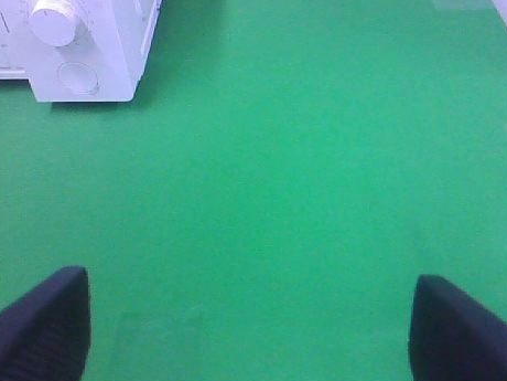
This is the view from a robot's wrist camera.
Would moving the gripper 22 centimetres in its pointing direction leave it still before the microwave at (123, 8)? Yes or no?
yes

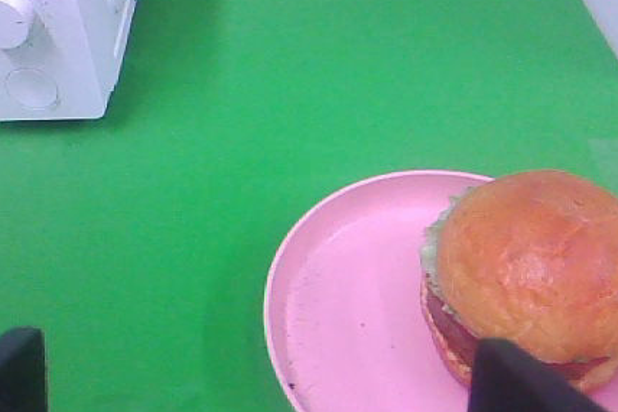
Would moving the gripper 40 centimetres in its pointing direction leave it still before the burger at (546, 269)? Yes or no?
no

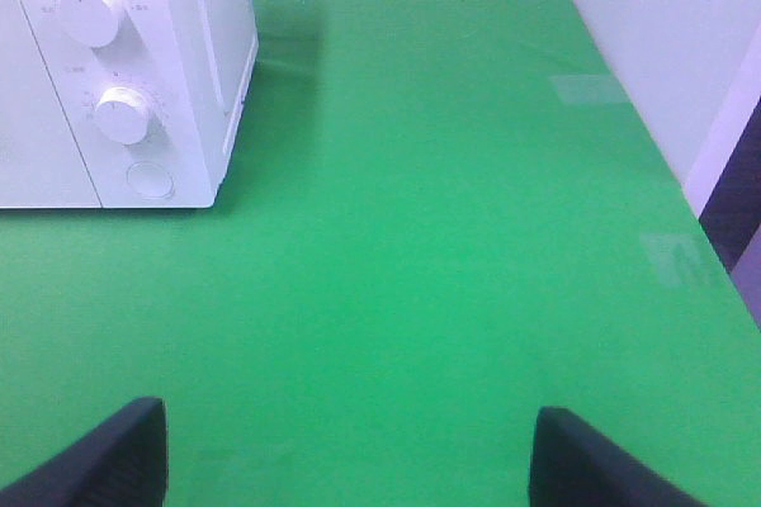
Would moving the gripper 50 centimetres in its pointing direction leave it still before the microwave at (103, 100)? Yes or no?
no

